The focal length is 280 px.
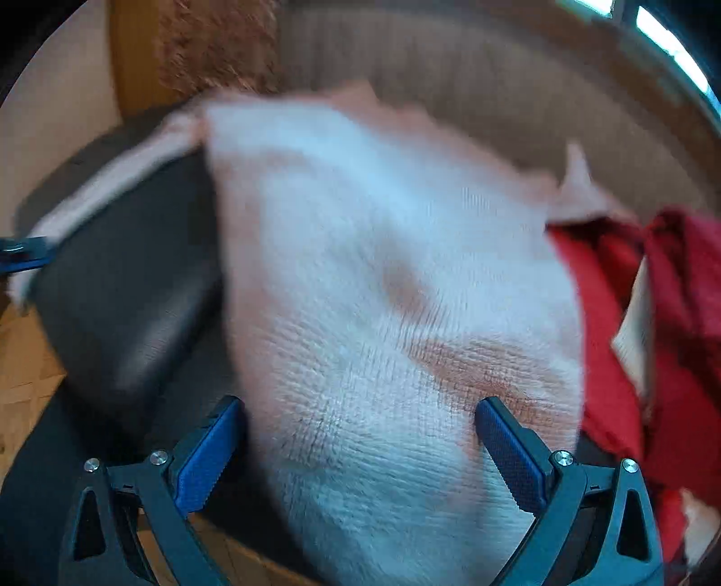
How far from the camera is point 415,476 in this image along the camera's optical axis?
3.24 inches

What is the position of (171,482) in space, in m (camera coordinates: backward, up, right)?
(-0.049, -0.047, -0.051)

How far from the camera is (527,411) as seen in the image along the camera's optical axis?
10.1 cm

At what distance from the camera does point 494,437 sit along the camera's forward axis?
0.086 m

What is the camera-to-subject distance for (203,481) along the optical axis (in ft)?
0.203

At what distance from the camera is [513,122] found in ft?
1.441

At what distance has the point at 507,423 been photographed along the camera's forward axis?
0.272 feet

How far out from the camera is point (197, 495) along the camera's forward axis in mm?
55

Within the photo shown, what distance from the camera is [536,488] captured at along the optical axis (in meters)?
0.052

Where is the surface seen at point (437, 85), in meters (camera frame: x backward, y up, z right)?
(-0.450, 0.489, 0.167)

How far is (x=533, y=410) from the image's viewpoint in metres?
0.101

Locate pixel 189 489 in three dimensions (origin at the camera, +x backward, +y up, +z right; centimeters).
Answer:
(-5.3, -5.0, -4.7)
